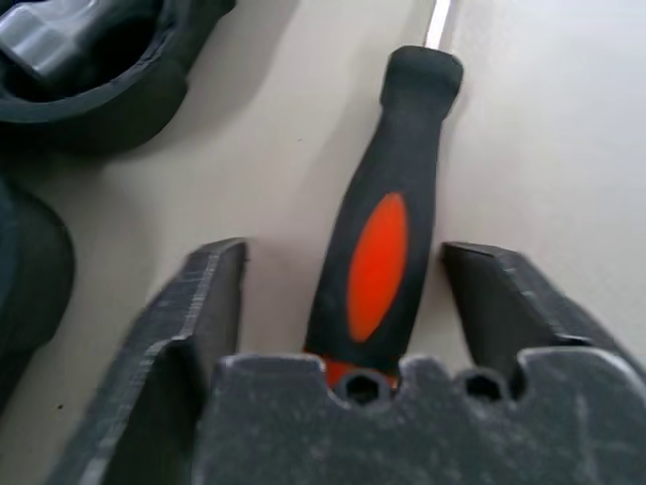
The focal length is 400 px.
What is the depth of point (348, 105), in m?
0.117
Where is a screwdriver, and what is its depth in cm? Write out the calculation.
Pixel: (370, 283)
Edges: (350, 182), (434, 205)
Size in pixels = √((434 − 350)² + (205 − 182)²) = 87 px
Physical size ≈ 2.1 cm
Distance = focal length × physical size / size in pixels = 400 × 2.1 / 87 = 9.7 cm
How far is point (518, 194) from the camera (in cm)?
11.2
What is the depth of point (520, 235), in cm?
10.9
